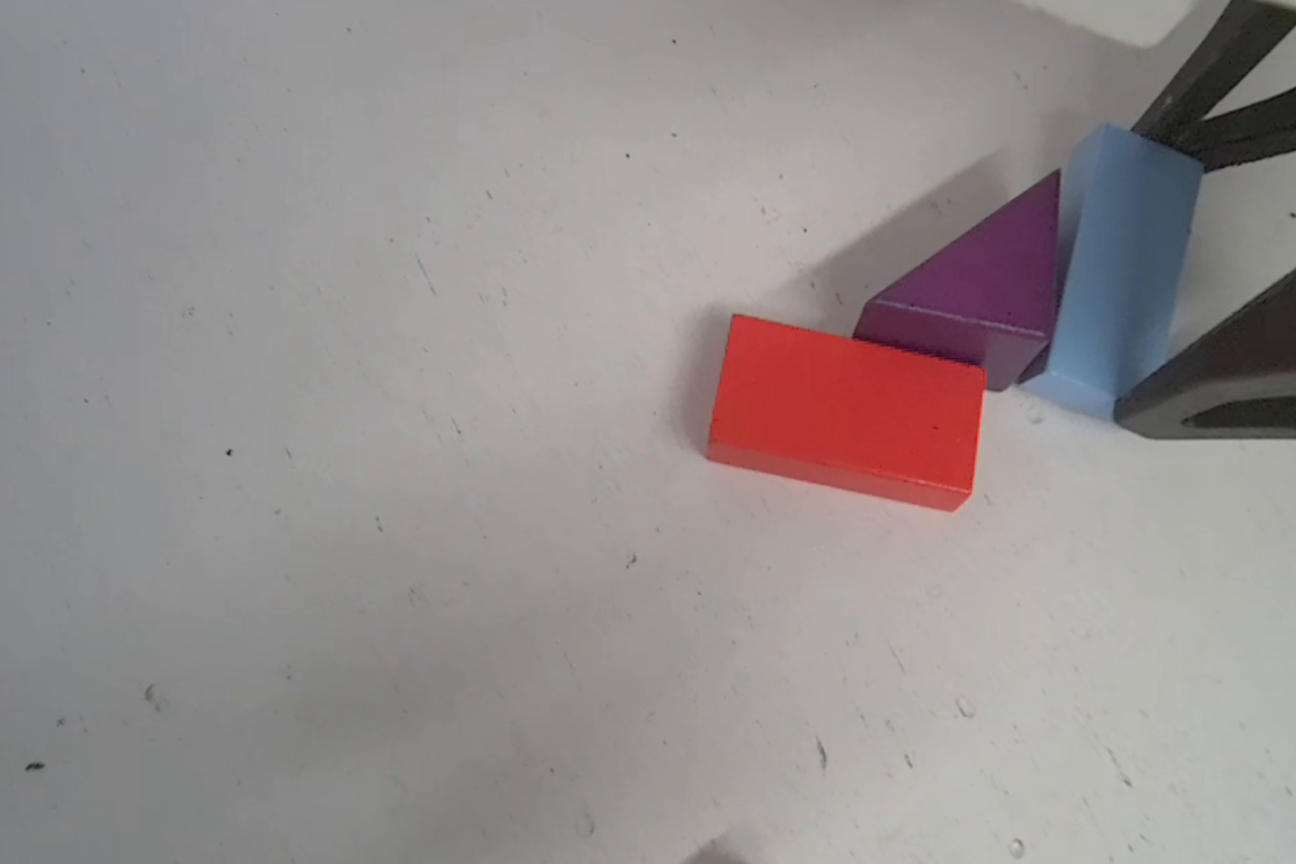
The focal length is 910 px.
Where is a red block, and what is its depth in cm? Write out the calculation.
Location: (841, 413)
Opposite edges: (719, 386), (976, 440)
Size in the image = sqrt((976 - 719)^2 + (440 - 386)^2) = 263 px
Physical size ≈ 5.8 cm
Distance = focal length * physical size / size in the image = 910 * 5.8 / 263 = 20.1 cm
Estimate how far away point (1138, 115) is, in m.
0.245
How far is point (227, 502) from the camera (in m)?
0.201
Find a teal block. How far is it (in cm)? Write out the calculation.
Location: (1139, 204)
Opposite edges: (1087, 413), (1142, 140)
Size in the image = sqrt((1142 - 1087)^2 + (413 - 140)^2) = 278 px
Physical size ≈ 6.3 cm
Distance = focal length * physical size / size in the image = 910 * 6.3 / 278 = 20.6 cm
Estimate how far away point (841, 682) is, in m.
0.200
